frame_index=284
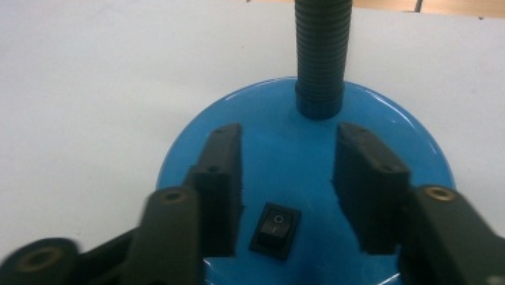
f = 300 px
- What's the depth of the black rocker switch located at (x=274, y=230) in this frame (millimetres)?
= 112
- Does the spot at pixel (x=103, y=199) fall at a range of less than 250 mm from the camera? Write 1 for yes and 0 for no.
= 1
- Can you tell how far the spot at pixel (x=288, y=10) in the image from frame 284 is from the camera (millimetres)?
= 269
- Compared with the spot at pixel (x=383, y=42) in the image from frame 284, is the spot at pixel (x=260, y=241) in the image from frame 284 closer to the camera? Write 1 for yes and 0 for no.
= 1
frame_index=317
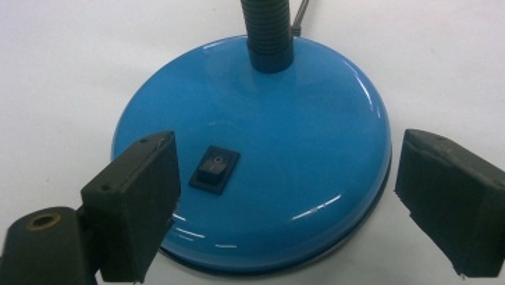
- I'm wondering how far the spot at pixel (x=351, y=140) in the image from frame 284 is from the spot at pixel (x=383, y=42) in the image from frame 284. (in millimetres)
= 166
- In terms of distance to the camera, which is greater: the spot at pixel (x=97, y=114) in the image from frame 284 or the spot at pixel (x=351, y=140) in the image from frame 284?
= spot at pixel (x=97, y=114) in the image from frame 284
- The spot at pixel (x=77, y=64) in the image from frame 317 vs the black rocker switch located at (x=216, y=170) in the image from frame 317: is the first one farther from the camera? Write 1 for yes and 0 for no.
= 1
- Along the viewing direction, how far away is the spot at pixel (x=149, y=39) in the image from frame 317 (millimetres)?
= 228
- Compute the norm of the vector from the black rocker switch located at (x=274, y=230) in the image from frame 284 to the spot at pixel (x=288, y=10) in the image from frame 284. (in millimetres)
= 218
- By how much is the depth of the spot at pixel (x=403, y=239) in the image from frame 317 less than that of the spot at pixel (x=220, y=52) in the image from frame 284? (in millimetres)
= 115
